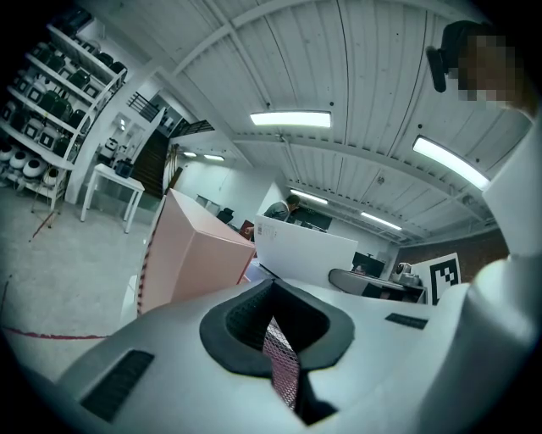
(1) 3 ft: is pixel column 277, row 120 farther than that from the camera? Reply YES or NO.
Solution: YES
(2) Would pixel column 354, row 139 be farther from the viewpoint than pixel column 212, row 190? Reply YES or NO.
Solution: NO
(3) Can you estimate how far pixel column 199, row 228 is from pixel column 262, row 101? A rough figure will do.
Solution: 8 ft
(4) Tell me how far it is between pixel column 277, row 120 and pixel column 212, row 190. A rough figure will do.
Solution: 11 ft
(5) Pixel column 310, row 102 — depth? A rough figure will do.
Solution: 5 ft
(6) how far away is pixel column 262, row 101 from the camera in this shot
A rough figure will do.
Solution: 5 ft
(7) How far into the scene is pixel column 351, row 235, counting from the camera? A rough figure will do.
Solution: 13 ft
